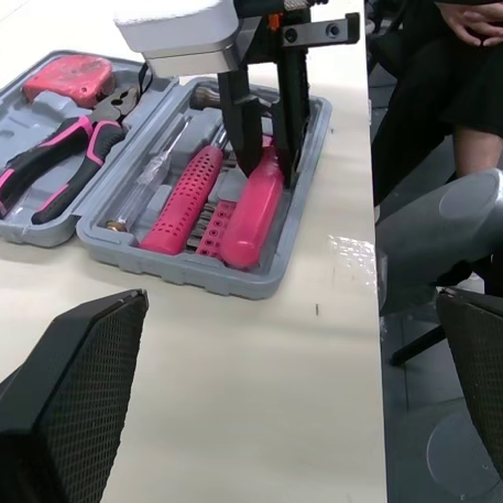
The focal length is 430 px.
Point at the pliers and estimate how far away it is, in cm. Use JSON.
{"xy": [37, 161], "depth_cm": 27.9}
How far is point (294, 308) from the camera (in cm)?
23.4
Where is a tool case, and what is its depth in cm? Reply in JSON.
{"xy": [183, 274], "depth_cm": 22.9}
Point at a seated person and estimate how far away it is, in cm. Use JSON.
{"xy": [481, 65], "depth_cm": 83.4}
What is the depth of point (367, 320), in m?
0.232
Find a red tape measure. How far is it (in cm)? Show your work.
Pixel: (70, 79)
Edges: (32, 75), (113, 84)
Apparent span = sqrt((113 - 32)^2 + (84 - 75)^2) = 81 px
True span ≈ 6.5 cm
Distance = focal length * true span / apparent span = 430 * 6.5 / 81 = 34.5 cm
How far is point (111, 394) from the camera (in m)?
0.080
